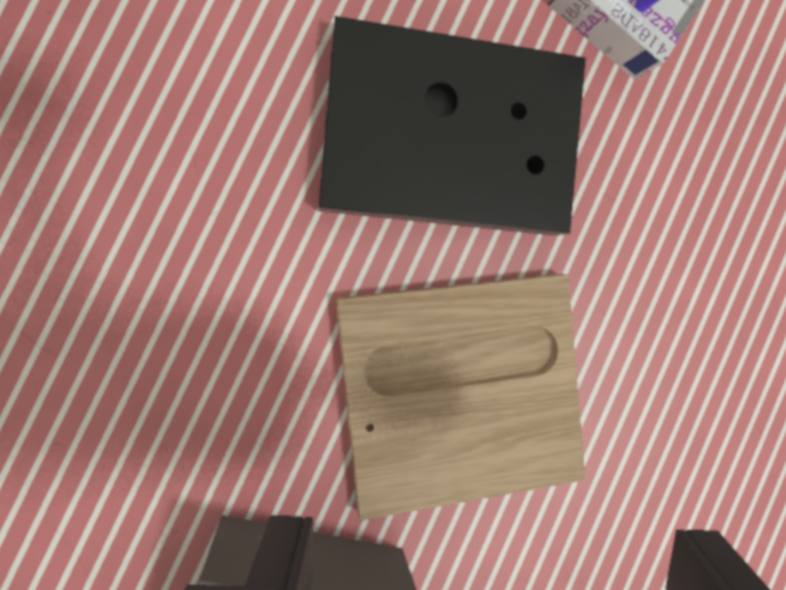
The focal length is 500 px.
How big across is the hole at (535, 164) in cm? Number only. 1.0
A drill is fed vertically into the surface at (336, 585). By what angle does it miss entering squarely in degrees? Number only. 90
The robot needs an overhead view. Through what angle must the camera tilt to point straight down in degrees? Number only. 10
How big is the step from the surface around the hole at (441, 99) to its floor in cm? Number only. 0.8
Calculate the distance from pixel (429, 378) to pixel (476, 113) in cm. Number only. 13.1
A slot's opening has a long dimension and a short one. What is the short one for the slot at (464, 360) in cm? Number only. 2.5
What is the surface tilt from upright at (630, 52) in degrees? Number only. 0
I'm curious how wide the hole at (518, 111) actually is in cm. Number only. 0.8
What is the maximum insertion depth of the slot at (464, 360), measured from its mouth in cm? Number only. 0.4
